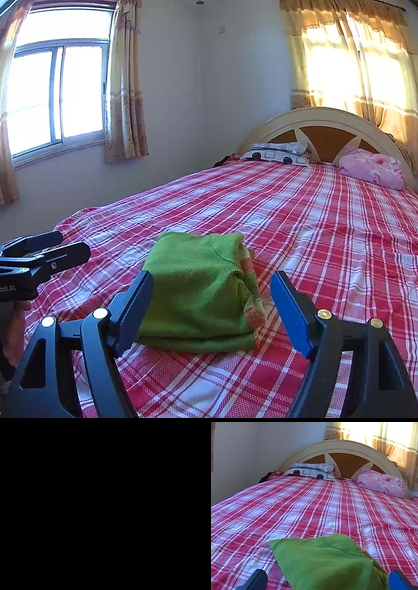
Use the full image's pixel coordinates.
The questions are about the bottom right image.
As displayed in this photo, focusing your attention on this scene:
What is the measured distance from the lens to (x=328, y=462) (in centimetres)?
193.3

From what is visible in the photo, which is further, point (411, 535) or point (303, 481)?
point (303, 481)

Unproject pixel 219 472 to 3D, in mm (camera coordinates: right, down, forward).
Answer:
(-1102, -426, 1409)

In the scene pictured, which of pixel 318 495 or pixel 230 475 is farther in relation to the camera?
pixel 230 475

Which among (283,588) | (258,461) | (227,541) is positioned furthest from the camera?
(258,461)

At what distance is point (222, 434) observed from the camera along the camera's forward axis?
1.31 meters

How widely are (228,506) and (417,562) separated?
2.743 feet

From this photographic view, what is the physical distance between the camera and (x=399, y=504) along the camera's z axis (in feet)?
3.75

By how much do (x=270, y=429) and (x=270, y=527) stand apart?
6.516 ft

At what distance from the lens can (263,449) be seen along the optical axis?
6.754 feet

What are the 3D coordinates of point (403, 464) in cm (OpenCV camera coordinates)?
(126.8, -64.8, 178.3)

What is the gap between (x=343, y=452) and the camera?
185.5 cm

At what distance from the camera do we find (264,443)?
202.9cm

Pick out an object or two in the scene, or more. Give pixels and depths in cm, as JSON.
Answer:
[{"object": "red plaid bedsheet", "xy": [212, 547], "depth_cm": 34.4}]

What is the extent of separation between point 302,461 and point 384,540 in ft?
5.65

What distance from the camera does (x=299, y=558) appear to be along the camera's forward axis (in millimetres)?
289

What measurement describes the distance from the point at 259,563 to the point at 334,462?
5.901 feet

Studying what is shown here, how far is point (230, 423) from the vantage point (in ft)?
4.50
